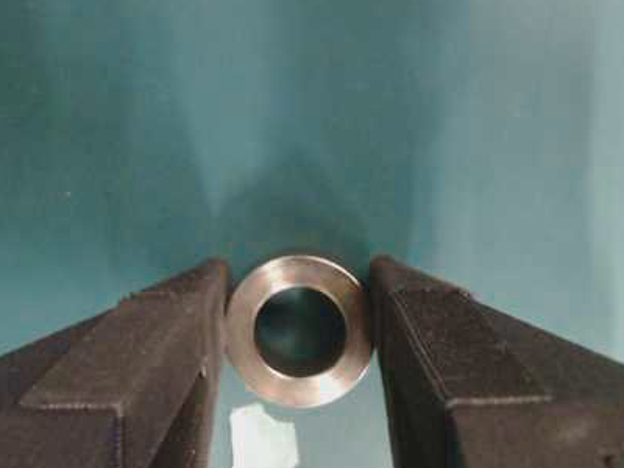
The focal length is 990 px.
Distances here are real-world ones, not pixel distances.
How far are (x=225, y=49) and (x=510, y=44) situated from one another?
0.040m

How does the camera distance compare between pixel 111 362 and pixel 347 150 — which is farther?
pixel 347 150

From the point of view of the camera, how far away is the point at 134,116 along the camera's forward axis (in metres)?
0.138

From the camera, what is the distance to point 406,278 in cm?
13.4

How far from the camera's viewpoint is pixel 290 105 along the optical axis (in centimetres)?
13.9

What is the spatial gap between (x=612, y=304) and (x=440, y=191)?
0.101ft

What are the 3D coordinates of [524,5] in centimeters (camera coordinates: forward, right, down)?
(13.7, 3.0, -3.2)

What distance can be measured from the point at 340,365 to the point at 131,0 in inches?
2.51

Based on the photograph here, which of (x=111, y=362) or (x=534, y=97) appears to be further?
(x=534, y=97)

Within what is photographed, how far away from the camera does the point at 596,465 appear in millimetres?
72

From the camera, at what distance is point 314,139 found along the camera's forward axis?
0.458ft

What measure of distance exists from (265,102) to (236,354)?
4.2cm

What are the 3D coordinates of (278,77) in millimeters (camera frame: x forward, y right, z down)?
(138, -5, -22)

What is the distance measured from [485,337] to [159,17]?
0.216ft

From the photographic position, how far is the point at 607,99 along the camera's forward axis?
0.140 m

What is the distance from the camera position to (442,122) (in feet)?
0.458

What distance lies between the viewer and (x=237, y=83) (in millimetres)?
138

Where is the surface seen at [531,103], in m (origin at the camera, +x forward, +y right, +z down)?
(0.139, 0.031, -0.018)

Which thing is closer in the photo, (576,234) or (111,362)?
(111,362)

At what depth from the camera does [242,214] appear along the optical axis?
14.1 cm
